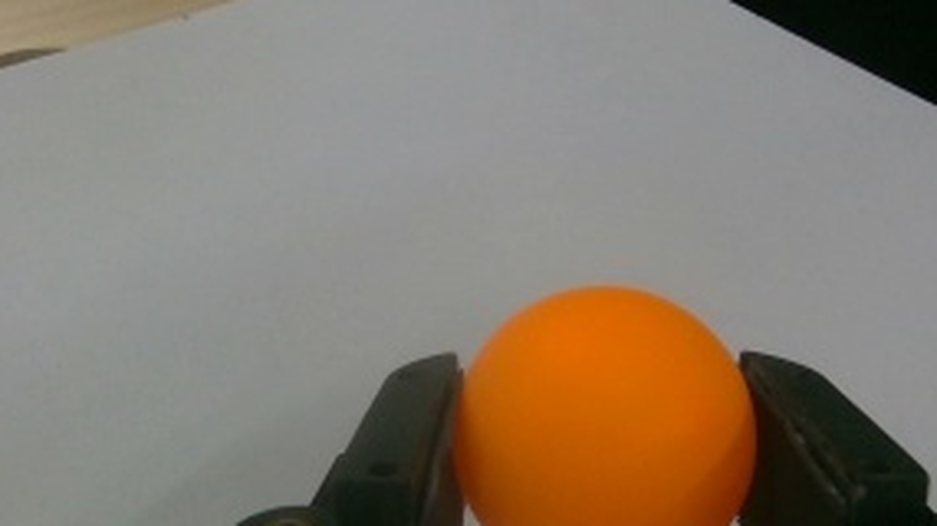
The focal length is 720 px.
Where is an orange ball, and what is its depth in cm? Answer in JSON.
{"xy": [603, 448], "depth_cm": 7.0}
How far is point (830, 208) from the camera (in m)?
0.24
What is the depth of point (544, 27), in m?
0.28
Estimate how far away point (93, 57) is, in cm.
22.4
